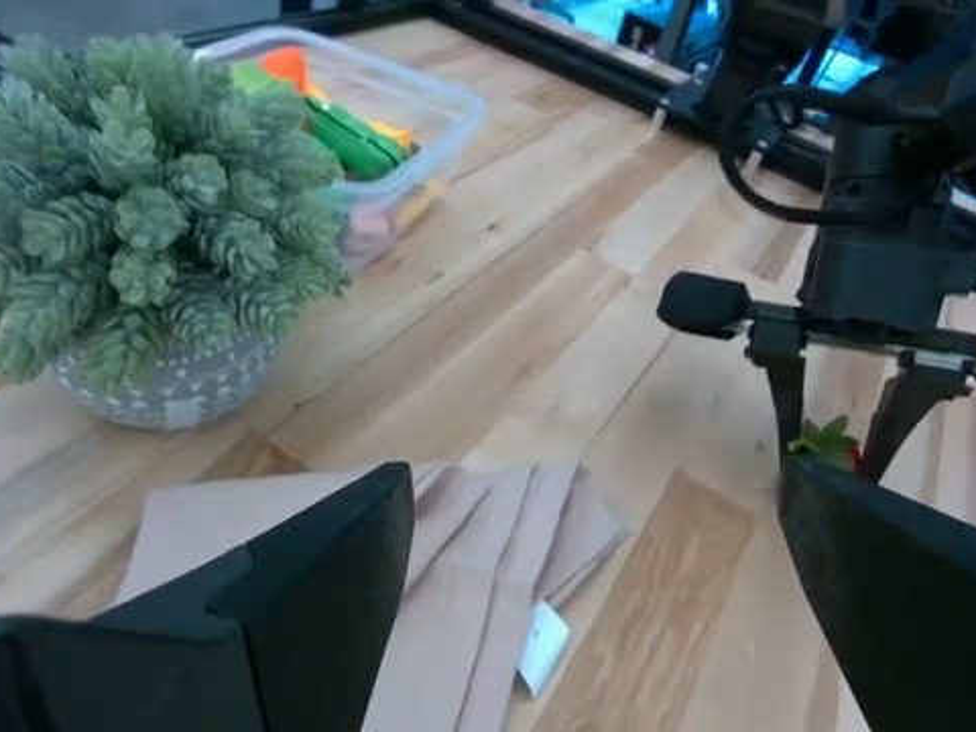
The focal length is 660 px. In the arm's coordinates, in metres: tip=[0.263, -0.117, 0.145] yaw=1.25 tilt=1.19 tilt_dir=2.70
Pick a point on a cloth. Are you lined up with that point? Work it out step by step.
Cloth: pixel (519, 531)
Spot straight below the gripper: below the image
Gap right in the image ≈ 0.024 m
Gap up in the image ≈ 0.084 m
Image right, in the arm's axes = (cos(yaw), sin(yaw)) = (cos(1.25), sin(1.25)) = (0.315, 0.949)
Image up, in the arm's axes = (-sin(yaw), cos(yaw)) = (-0.949, 0.315)
Move = gap right × image right + gap up × image up = 0.024 × (0.315, 0.949) + 0.084 × (-0.949, 0.315) = (-0.072, 0.049) m
New position = tip + move = (0.263, -0.117) + (-0.072, 0.049) = (0.191, -0.068) m
Length of the move = √((-0.072)² + 0.049²) = 0.087 m
Lined up (within 0.02 m)? 0.087 ≥ 0.02, so no
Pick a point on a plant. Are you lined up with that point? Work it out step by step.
Plant: pixel (131, 224)
Spot straight below the gripper: below the image
Gap right in the image ≈ -0.125 m
Gap up in the image ≈ 0.110 m
Image right, in the arm's axes = (cos(yaw), sin(yaw)) = (cos(1.25), sin(1.25)) = (0.315, 0.949)
Image up, in the arm's axes = (-sin(yaw), cos(yaw)) = (-0.949, 0.315)
Move = gap right × image right + gap up × image up = -0.125 × (0.315, 0.949) + 0.110 × (-0.949, 0.315) = (-0.144, -0.084) m
New position = tip + move = (0.263, -0.117) + (-0.144, -0.084) = (0.119, -0.201) m
Length of the move = √((-0.144)² + (-0.084)²) = 0.167 m
Lined up (within 0.02 m)? 0.167 ≥ 0.02, so no
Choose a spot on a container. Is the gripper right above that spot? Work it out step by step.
Container: pixel (411, 184)
Spot straight below the gripper: below the image
Gap right in the image ≈ -0.053 m
Gap up in the image ≈ 0.271 m
Image right, in the arm's axes = (cos(yaw), sin(yaw)) = (cos(1.25), sin(1.25)) = (0.315, 0.949)
Image up, in the arm's axes = (-sin(yaw), cos(yaw)) = (-0.949, 0.315)
Move = gap right × image right + gap up × image up = -0.053 × (0.315, 0.949) + 0.271 × (-0.949, 0.315) = (-0.274, 0.035) m
New position = tip + move = (0.263, -0.117) + (-0.274, 0.035) = (-0.011, -0.082) m
Length of the move = √((-0.274)² + 0.035²) = 0.276 m
Lined up (within 0.02 m)? 0.276 ≥ 0.02, so no
